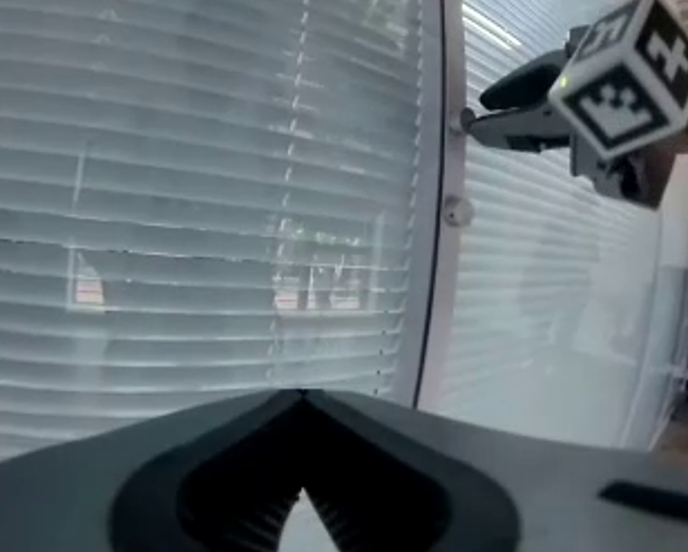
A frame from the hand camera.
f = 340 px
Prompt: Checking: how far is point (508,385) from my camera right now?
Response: About 49.8 cm.

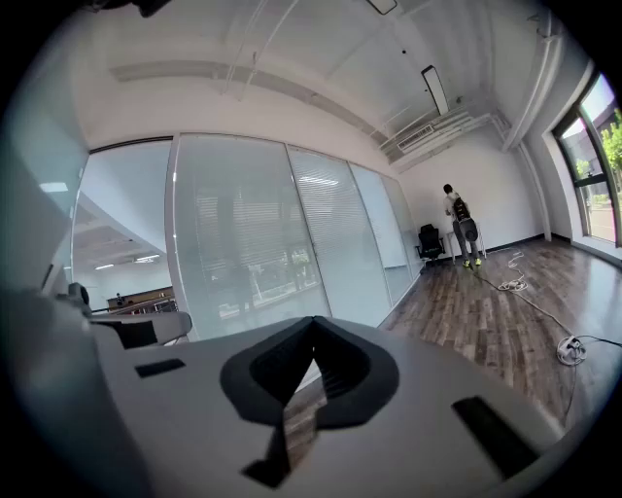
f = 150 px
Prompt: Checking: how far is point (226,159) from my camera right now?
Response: About 115.4 cm.

